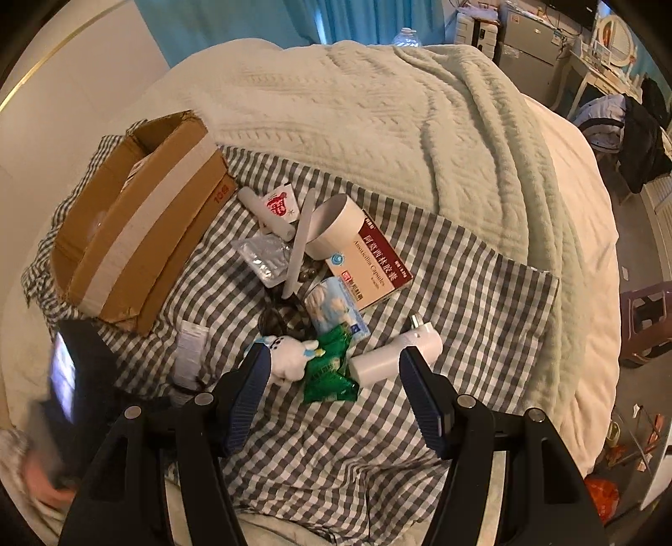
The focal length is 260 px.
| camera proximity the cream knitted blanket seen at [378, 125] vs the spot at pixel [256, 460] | spot at pixel [256, 460] |
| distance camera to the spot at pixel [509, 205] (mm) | 281 |
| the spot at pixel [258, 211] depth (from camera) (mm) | 342 |
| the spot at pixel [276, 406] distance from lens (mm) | 256 |
